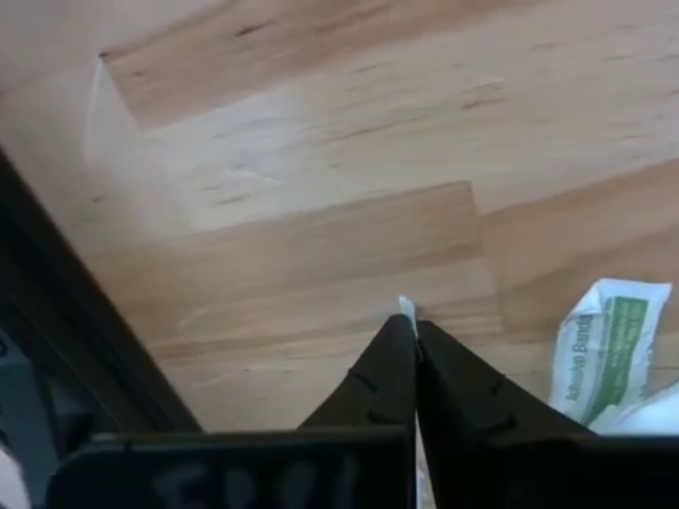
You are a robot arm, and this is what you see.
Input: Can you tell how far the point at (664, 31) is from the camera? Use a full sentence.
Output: The point at (664, 31) lies at roughly 6.7 centimeters from the camera.
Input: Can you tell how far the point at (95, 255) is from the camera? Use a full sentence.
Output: The point at (95, 255) lies at roughly 13.7 centimeters from the camera.
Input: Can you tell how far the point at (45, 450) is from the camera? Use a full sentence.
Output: The point at (45, 450) lies at roughly 13.6 centimeters from the camera.
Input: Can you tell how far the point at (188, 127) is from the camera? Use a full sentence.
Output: The point at (188, 127) lies at roughly 10.4 centimeters from the camera.
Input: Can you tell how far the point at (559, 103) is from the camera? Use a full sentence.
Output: The point at (559, 103) lies at roughly 7.7 centimeters from the camera.
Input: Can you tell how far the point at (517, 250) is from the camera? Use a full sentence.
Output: The point at (517, 250) lies at roughly 9.4 centimeters from the camera.
